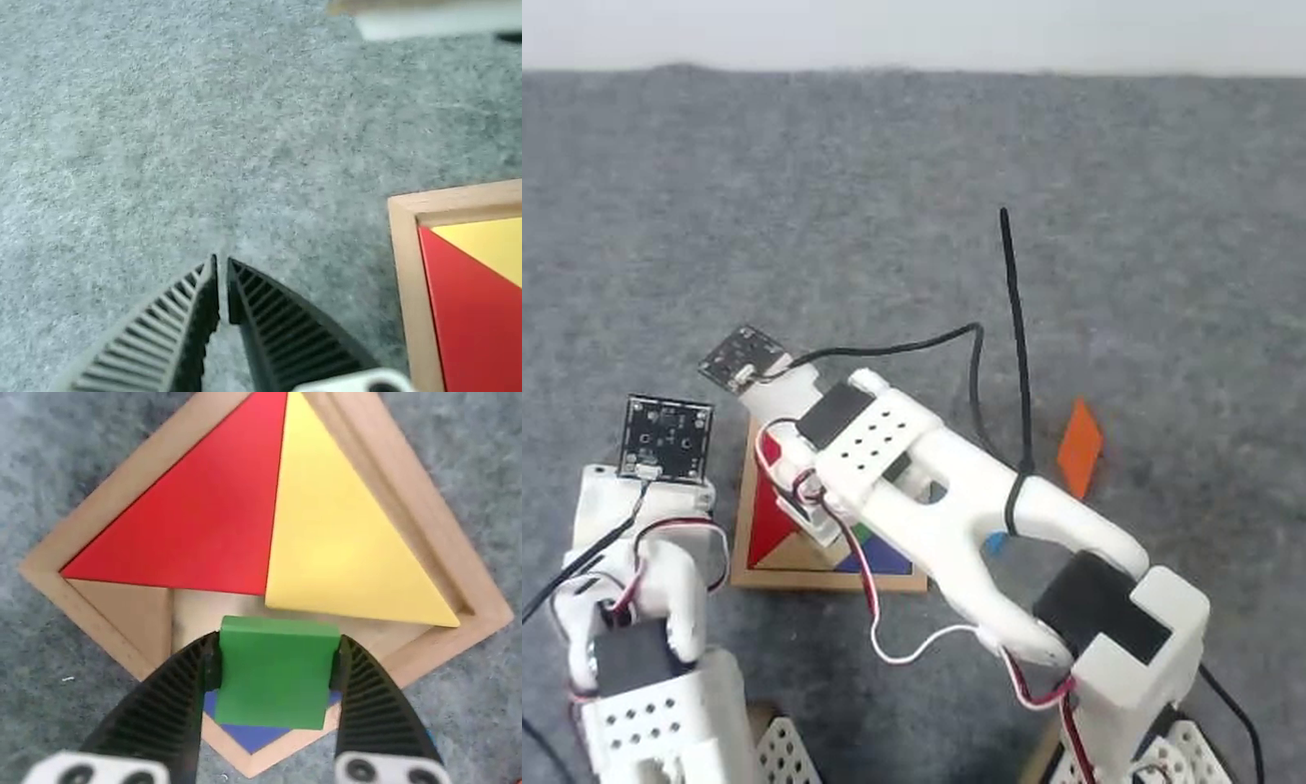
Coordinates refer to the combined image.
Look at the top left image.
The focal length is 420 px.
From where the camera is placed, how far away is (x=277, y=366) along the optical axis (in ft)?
0.275

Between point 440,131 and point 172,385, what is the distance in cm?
14.1

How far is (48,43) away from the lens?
0.296 m

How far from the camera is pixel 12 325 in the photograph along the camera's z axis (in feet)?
0.644

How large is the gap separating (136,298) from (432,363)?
0.388ft

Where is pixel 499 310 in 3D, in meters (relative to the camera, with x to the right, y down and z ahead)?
(0.072, 0.035, 0.127)

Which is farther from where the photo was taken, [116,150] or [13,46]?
[13,46]

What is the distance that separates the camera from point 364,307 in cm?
15.0

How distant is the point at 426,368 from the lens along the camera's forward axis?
0.418 ft

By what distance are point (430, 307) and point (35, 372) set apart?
0.163 meters

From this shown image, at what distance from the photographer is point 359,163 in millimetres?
176

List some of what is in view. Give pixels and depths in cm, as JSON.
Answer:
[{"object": "tray", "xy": [402, 281], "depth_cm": 14.3}]

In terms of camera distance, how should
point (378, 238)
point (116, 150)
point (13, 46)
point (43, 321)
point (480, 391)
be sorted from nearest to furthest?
point (480, 391) → point (378, 238) → point (43, 321) → point (116, 150) → point (13, 46)

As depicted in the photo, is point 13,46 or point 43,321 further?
point 13,46

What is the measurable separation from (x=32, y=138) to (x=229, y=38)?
0.432 feet

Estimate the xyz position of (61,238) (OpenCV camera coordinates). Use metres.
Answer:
(-0.099, 0.021, 0.211)

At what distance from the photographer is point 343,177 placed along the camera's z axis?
0.175 m

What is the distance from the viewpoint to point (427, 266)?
14.1cm
